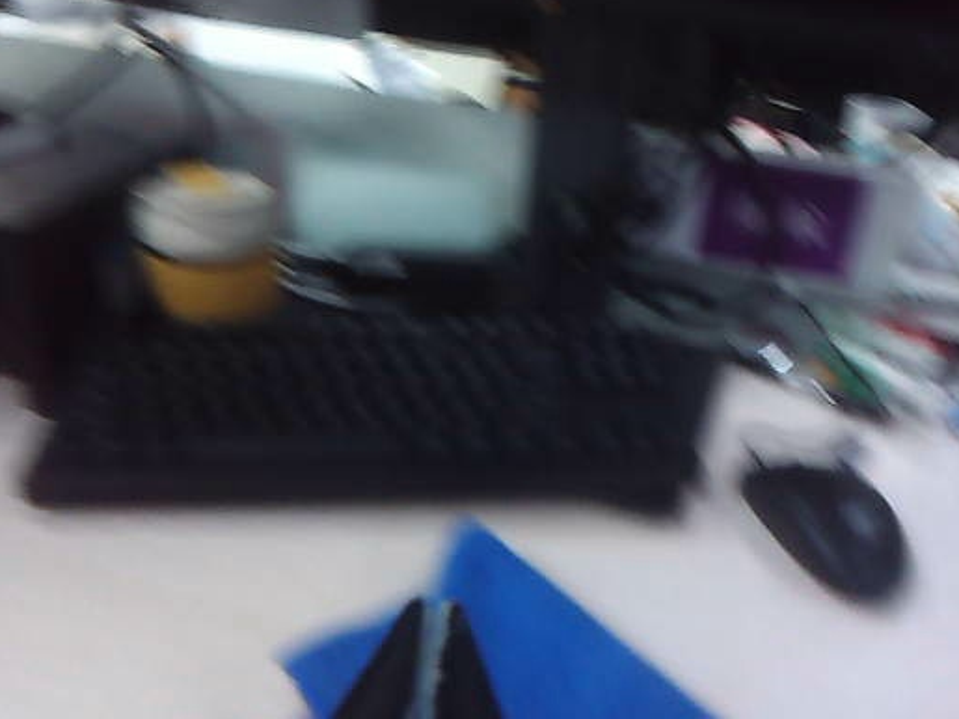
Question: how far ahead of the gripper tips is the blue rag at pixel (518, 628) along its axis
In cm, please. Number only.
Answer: 18.6

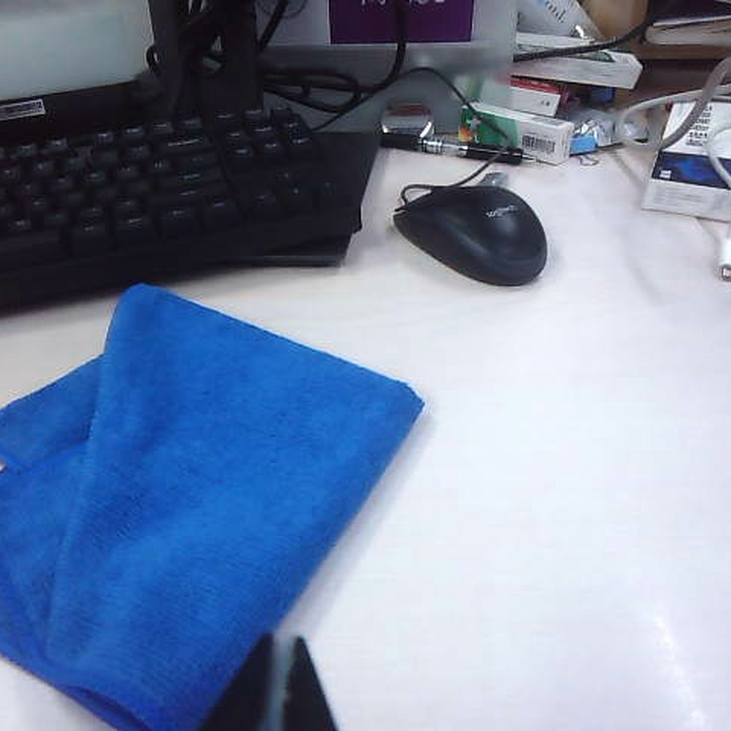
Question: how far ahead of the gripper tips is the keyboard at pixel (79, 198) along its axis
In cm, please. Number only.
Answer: 33.3

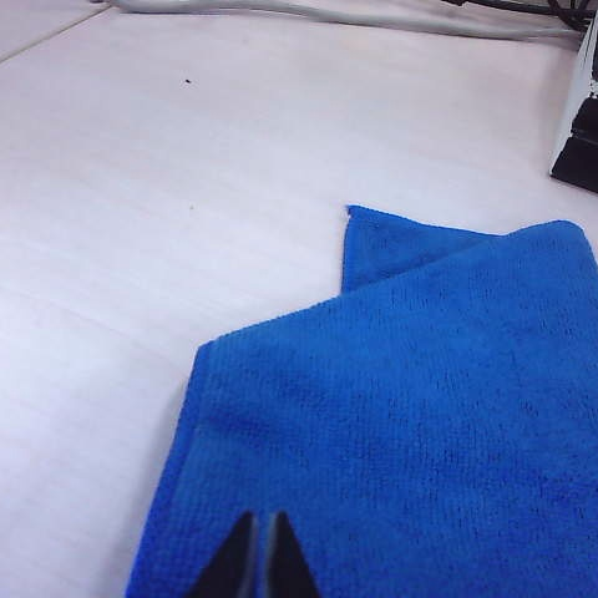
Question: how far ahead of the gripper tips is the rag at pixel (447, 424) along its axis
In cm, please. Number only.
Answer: 7.8

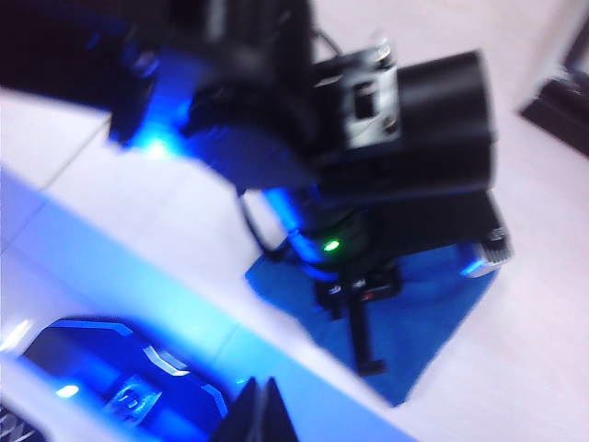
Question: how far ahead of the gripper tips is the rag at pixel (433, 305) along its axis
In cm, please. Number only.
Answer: 19.9

